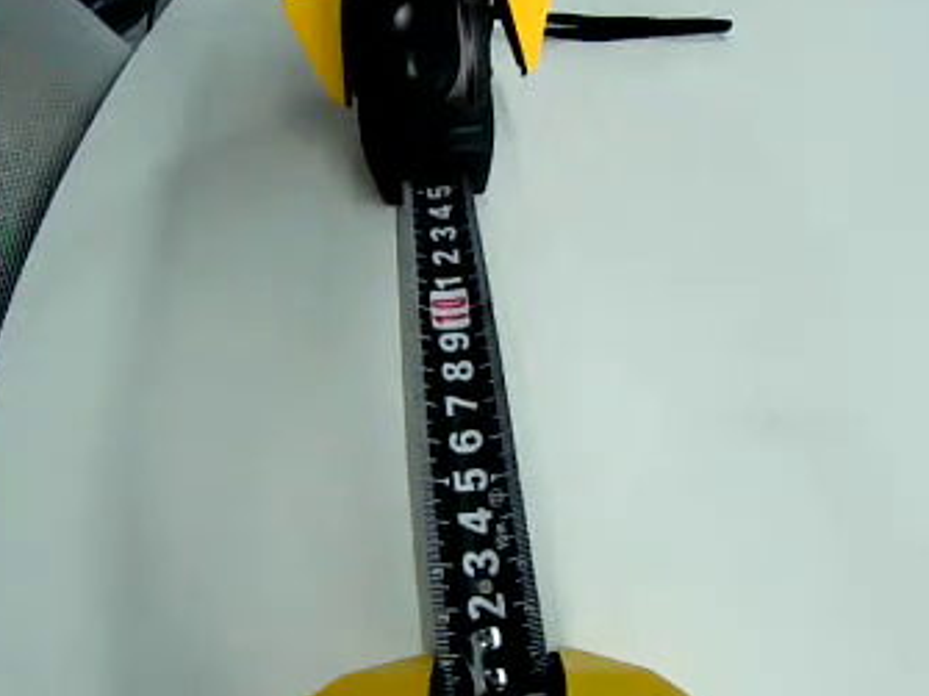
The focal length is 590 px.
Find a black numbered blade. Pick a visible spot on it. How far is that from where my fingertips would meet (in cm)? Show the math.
Where the fingertips would meet: pixel (522, 651), depth ≈ 12.5 cm
Black numbered blade: pixel (489, 647), depth ≈ 11.5 cm
Ahead = object depth − fingertip depth = 11.5 − 12.5 = -1.0 cm
Right of the fingertips ≈ -0.7 cm
Down from the fingertips ≈ -0.6 cm
Total distance = √(ahead² + right² + down²) = √((-1.0)² + (-0.7)² + (-0.6)²) = 1.4 cm
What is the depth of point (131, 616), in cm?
12.8
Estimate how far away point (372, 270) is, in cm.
18.1
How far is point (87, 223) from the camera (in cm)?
20.4
